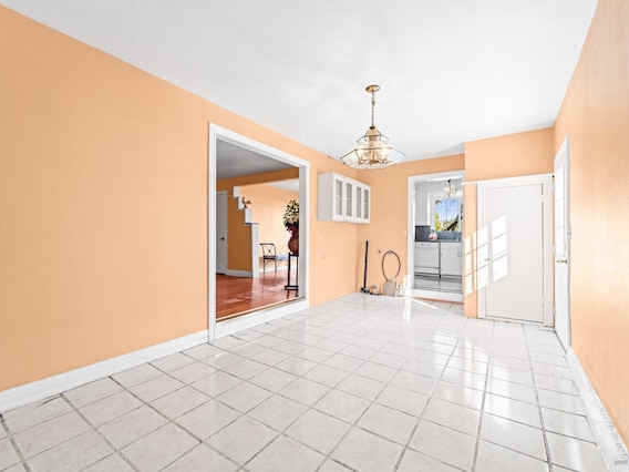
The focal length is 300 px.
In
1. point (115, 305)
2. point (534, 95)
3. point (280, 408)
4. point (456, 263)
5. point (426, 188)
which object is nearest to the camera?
point (280, 408)

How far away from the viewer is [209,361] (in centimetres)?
278

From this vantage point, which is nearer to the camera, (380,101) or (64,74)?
(64,74)

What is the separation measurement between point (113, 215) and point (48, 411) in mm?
1479

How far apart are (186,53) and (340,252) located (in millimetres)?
4256

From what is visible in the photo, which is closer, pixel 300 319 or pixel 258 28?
pixel 258 28

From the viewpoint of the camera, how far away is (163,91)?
2.86m

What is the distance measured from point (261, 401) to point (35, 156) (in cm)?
242

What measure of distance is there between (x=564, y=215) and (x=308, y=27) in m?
3.31

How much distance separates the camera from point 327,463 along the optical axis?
1.56m

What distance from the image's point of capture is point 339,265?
19.4 feet

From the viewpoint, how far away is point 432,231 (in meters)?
9.19

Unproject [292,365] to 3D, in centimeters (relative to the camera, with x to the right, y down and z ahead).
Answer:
(-21, 120, 276)

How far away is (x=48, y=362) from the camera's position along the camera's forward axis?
2094 millimetres

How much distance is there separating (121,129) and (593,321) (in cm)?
405

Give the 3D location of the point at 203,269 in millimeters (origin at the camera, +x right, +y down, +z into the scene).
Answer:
(-1250, 378, 3260)

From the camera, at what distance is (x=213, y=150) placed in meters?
3.36

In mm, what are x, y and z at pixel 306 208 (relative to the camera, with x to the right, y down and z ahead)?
(-149, -457, 5003)

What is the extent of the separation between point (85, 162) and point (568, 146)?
456cm

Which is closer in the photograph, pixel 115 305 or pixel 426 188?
pixel 115 305

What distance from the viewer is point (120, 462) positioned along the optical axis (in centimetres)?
150

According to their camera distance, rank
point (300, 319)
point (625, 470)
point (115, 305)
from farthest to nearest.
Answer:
point (300, 319), point (115, 305), point (625, 470)

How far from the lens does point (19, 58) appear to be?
1985 mm
